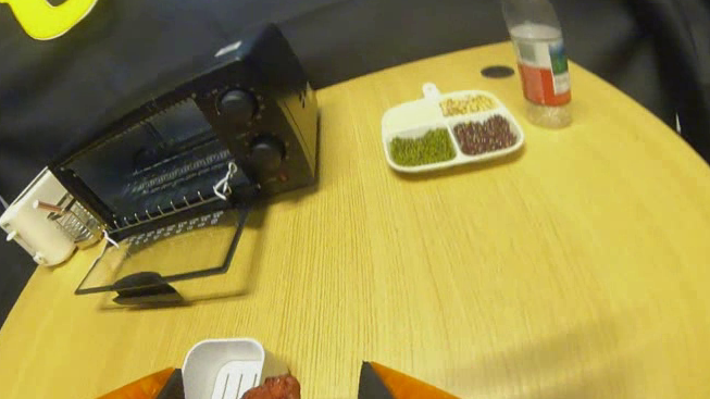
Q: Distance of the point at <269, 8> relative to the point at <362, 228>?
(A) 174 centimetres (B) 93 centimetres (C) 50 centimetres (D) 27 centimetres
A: C
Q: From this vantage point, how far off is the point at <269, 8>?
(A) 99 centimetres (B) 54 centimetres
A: B
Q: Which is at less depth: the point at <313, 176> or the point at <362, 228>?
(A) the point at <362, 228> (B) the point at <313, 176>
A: A
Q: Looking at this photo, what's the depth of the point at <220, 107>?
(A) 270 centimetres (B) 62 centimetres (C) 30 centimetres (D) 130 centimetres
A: C
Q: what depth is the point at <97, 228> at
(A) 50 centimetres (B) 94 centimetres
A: A
